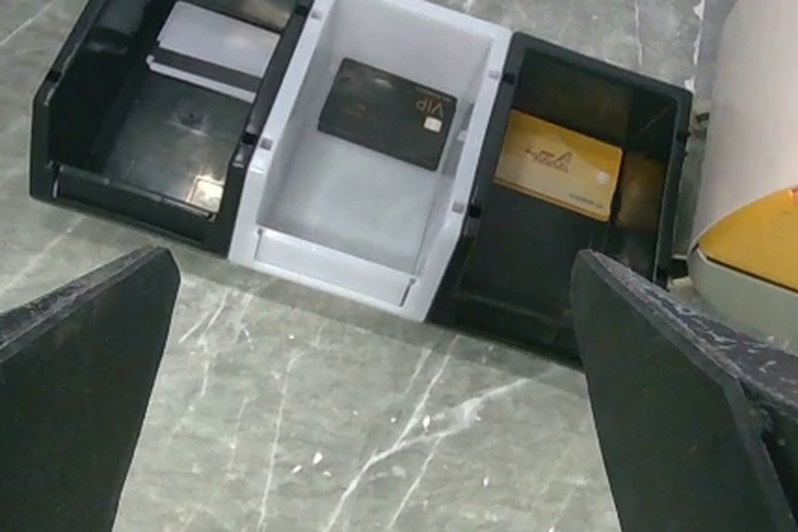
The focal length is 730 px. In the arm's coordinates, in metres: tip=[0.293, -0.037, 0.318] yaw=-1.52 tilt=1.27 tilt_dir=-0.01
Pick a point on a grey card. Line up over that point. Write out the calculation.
Grey card: at (211, 45)
Going straight down, the gripper lands at: (315, 411)
Error right in the image ≈ -0.085 m
Error up in the image ≈ 0.242 m
Image right, in the arm's axes = (cos(yaw), sin(yaw)) = (cos(-1.52), sin(-1.52)) = (0.051, -0.999)
Image up, in the arm's axes = (-sin(yaw), cos(yaw)) = (0.999, 0.051)
Move = error right × image right + error up × image up = -0.085 × (0.051, -0.999) + 0.242 × (0.999, 0.051) = (0.237, 0.097) m
Target = tip + move = (0.293, -0.037) + (0.237, 0.097) = (0.530, 0.060) m
Distance to move = √(0.237² + 0.097²) = 0.256 m
Lined up before moving (within 0.02 m)? 0.256 ≥ 0.02, so no
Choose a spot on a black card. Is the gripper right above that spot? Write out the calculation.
Black card: at (387, 112)
Going straight down, the gripper lands at: (315, 411)
Error right in the image ≈ 0.039 m
Error up in the image ≈ 0.198 m
Image right, in the arm's axes = (cos(yaw), sin(yaw)) = (cos(-1.52), sin(-1.52)) = (0.051, -0.999)
Image up, in the arm's axes = (-sin(yaw), cos(yaw)) = (0.999, 0.051)
Move = error right × image right + error up × image up = 0.039 × (0.051, -0.999) + 0.198 × (0.999, 0.051) = (0.200, -0.029) m
Target = tip + move = (0.293, -0.037) + (0.200, -0.029) = (0.493, -0.066) m
Distance to move = √(0.200² + (-0.029)²) = 0.202 m
Lined up (within 0.02 m)? 0.202 ≥ 0.02, so no
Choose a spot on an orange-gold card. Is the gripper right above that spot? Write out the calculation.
Orange-gold card: at (557, 168)
Going straight down, the gripper lands at: (315, 411)
Error right in the image ≈ 0.159 m
Error up in the image ≈ 0.164 m
Image right, in the arm's axes = (cos(yaw), sin(yaw)) = (cos(-1.52), sin(-1.52)) = (0.051, -0.999)
Image up, in the arm's axes = (-sin(yaw), cos(yaw)) = (0.999, 0.051)
Move = error right × image right + error up × image up = 0.159 × (0.051, -0.999) + 0.164 × (0.999, 0.051) = (0.172, -0.150) m
Target = tip + move = (0.293, -0.037) + (0.172, -0.150) = (0.465, -0.187) m
Distance to move = √(0.172² + (-0.150)²) = 0.228 m
Lined up (within 0.02 m)? 0.228 ≥ 0.02, so no
